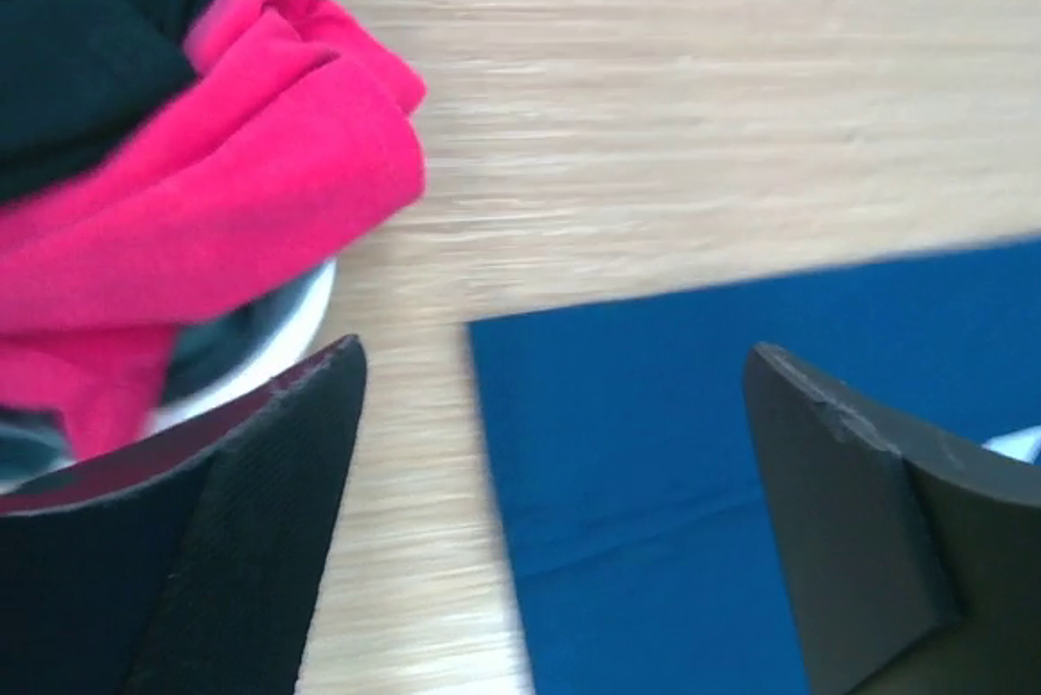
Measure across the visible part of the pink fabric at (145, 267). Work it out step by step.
Real size ≈ 19.3 cm
Endpoints: (8, 405), (371, 40)
Size in pixels = sqrt((371 - 8)^2 + (405 - 40)^2) = 515 px
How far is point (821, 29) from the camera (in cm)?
47.6
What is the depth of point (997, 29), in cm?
50.5
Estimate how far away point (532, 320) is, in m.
0.366
